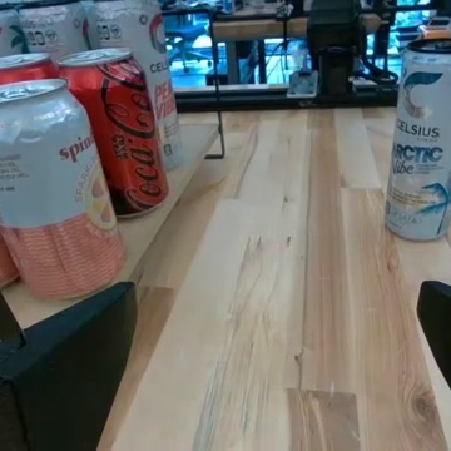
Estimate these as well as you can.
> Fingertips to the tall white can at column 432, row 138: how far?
26.4 cm.
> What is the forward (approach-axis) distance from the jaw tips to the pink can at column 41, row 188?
That'd be 11.8 cm.
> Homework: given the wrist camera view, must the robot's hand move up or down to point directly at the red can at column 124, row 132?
Go up to aim at the red can at column 124, row 132.
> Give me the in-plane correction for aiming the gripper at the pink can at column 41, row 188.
Adjust 11.9 cm to the left and 0.2 cm up.
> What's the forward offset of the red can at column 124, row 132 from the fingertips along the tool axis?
21.5 cm forward.
